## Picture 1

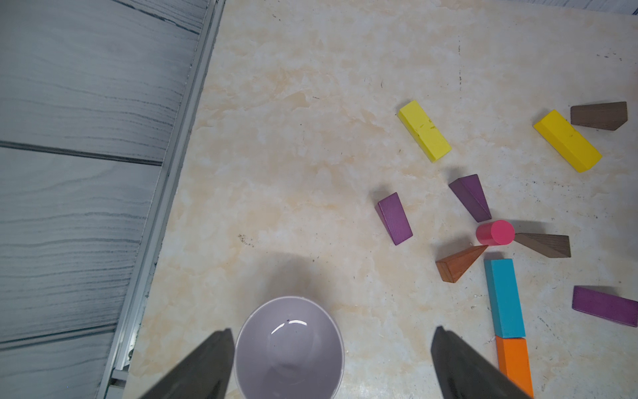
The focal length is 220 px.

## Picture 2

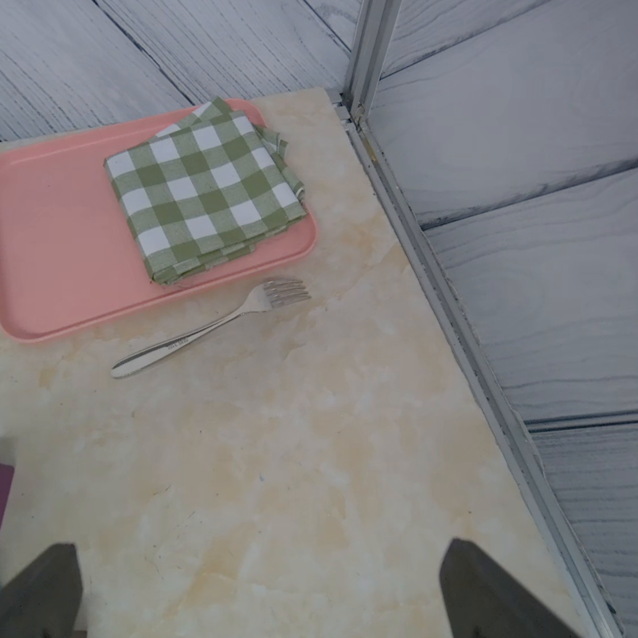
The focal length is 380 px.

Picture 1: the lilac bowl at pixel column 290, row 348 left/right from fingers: left 46 mm
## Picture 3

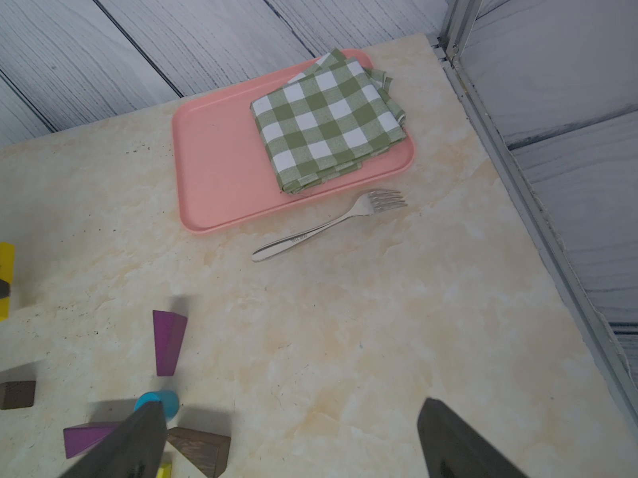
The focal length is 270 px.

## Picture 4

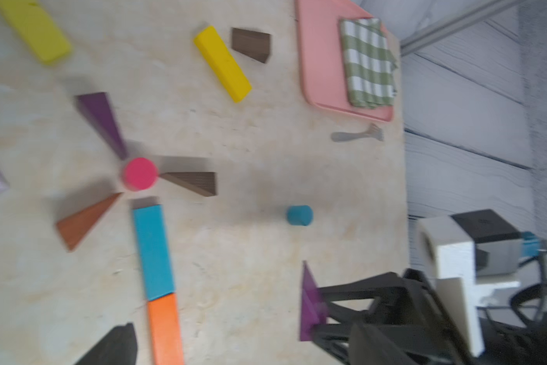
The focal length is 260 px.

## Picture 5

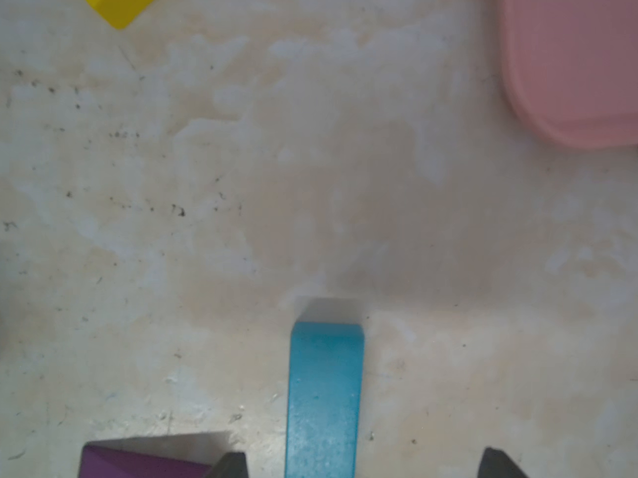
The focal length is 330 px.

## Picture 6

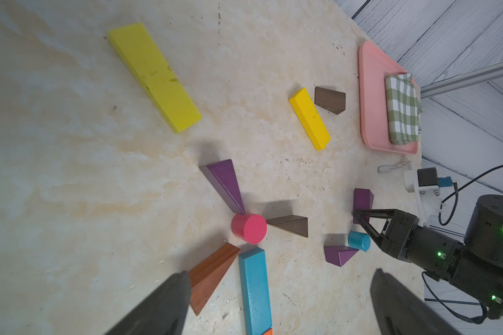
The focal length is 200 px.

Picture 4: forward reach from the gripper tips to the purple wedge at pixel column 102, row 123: 174 mm
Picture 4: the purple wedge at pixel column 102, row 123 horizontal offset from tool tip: left 122 mm
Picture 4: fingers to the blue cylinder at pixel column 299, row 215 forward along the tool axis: 257 mm
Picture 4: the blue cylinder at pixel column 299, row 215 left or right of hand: right
